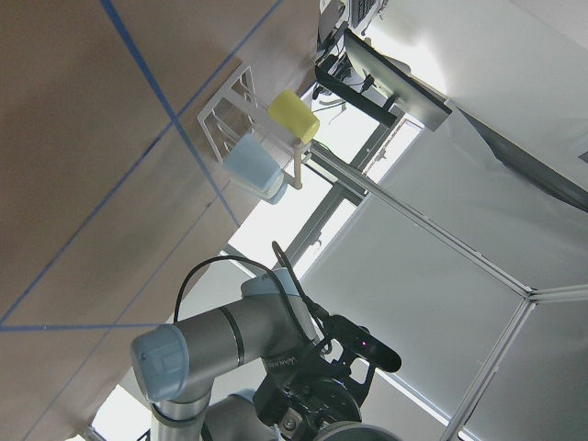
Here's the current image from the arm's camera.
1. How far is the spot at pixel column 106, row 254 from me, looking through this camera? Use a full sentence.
The z-distance from the camera to the spot at pixel column 106, row 254 is 754 mm.
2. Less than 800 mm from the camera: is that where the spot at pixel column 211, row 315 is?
yes
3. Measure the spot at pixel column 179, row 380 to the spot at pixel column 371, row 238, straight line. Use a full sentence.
The actual distance between the spot at pixel column 179, row 380 and the spot at pixel column 371, row 238 is close to 2313 mm.
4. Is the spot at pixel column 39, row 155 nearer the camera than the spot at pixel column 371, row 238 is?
yes
